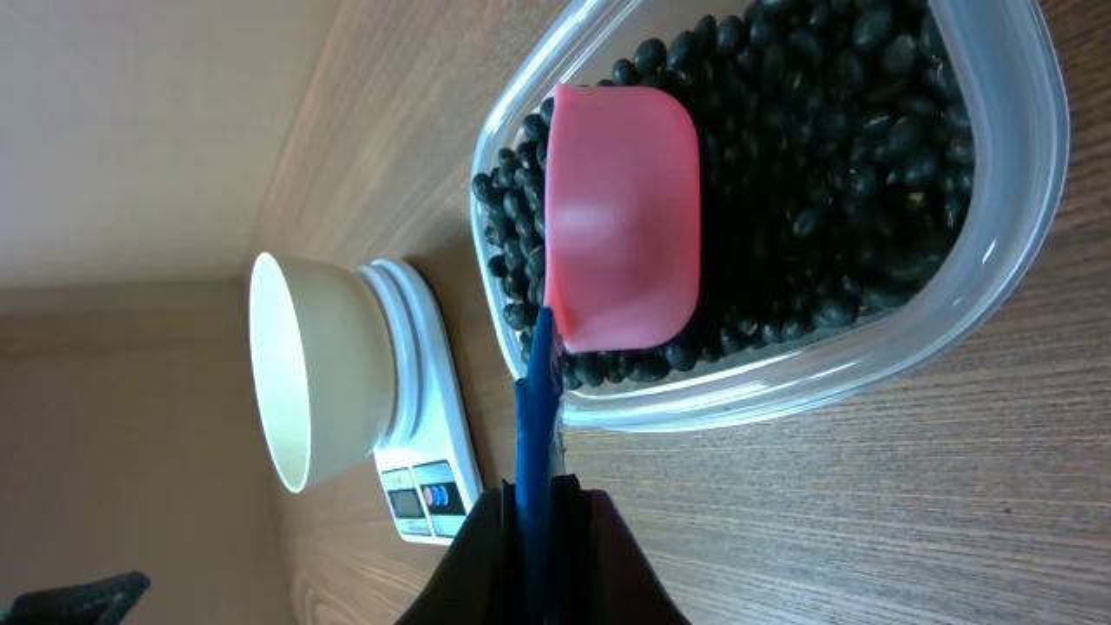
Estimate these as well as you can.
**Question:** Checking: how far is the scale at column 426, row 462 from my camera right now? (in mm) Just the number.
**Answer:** 401

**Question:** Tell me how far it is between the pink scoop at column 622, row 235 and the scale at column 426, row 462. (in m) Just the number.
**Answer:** 0.32

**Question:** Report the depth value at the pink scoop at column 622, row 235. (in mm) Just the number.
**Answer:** 124

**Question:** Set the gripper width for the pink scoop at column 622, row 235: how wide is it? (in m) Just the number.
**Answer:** 0.03

